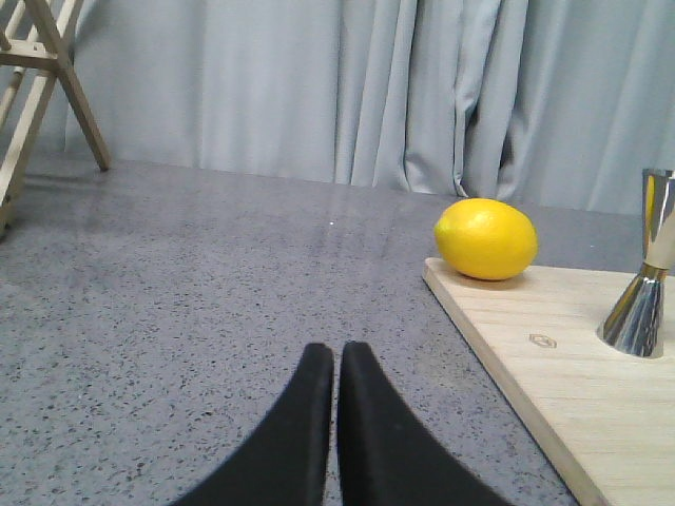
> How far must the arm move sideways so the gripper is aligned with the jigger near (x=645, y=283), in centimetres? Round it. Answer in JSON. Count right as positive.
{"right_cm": 20}
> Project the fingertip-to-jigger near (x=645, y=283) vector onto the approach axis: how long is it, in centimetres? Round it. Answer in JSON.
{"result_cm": 20}
